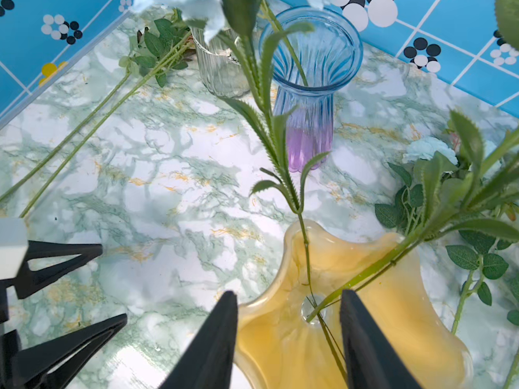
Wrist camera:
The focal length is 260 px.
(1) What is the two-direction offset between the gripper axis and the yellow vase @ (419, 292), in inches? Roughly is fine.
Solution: 4 in to the right and 3 in down
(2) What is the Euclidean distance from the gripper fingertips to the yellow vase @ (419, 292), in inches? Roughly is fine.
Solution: 5 in
